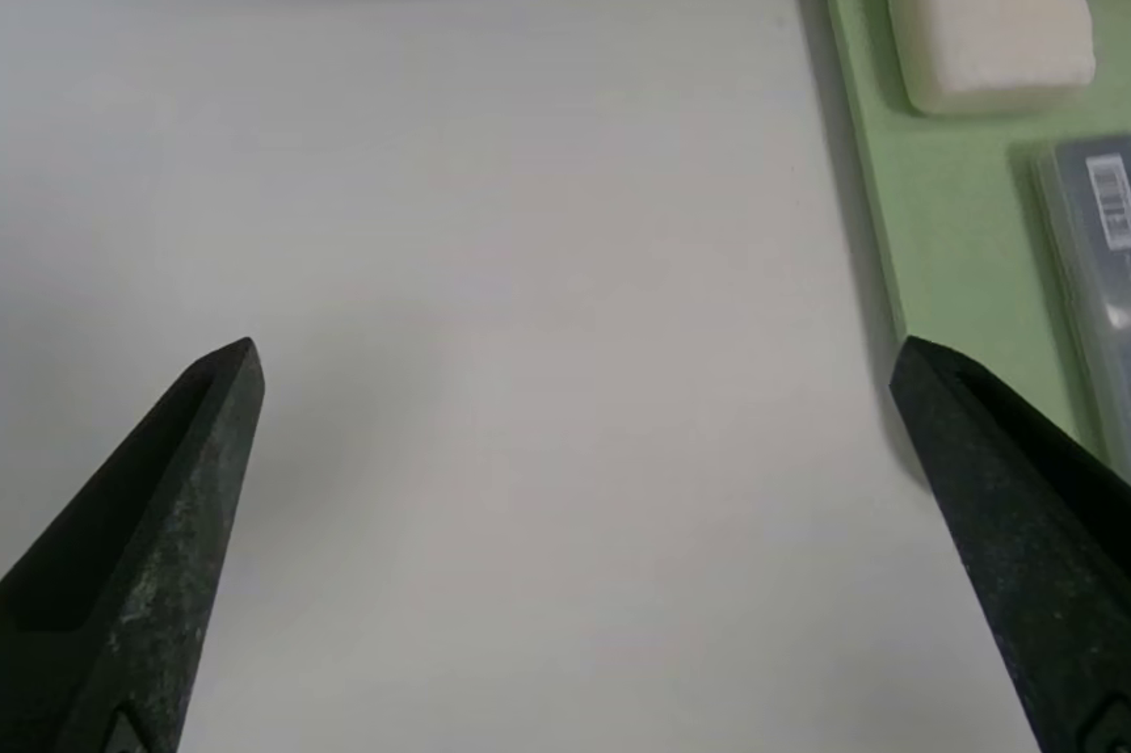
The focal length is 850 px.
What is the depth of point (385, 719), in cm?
28.2
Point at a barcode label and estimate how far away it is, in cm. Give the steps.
Position in the image: (1121, 228)
Opposite edges: (1102, 156), (1127, 250)
Apparent size = sqrt((1127 - 1102)^2 + (250 - 156)^2) = 97 px
True size ≈ 3.6 cm
Depth = focal length * true size / apparent size = 850 * 3.6 / 97 = 31.5 cm
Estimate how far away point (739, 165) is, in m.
0.318
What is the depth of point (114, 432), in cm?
29.8
